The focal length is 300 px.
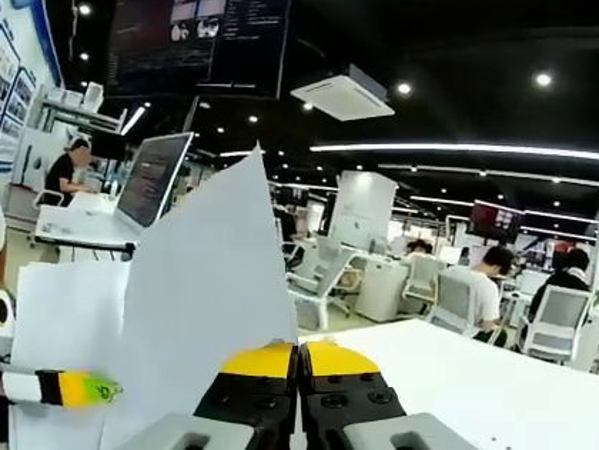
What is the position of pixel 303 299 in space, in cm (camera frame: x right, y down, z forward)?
(2.3, 48.0, 190.7)

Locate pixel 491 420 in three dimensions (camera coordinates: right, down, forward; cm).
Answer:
(32.5, 34.0, 35.3)

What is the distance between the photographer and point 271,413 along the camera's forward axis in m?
0.069

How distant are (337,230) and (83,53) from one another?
5257 millimetres

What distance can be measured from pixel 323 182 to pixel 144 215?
15.611 ft

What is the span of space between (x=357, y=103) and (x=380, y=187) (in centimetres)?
215.1

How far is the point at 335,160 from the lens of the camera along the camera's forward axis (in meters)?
5.191

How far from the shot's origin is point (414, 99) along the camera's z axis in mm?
3309

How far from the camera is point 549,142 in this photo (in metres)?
2.932

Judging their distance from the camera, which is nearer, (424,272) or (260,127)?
(424,272)

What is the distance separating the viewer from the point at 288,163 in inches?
206.09

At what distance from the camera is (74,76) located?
391.6cm

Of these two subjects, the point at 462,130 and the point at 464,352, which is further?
the point at 462,130

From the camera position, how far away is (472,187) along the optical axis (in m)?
5.002

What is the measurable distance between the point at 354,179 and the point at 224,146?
94.89 inches

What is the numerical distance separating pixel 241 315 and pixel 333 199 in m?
5.260

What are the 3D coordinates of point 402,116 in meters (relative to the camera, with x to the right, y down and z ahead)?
(1.447, -1.498, 3.828)

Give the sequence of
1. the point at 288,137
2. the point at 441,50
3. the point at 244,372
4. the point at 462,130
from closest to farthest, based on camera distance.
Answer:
the point at 244,372
the point at 441,50
the point at 462,130
the point at 288,137

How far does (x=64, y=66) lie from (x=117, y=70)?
5.012m

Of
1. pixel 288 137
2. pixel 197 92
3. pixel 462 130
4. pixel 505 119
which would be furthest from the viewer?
pixel 288 137

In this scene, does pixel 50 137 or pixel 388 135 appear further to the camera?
pixel 388 135

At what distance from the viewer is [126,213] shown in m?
0.703

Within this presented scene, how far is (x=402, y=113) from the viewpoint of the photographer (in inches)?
148.05
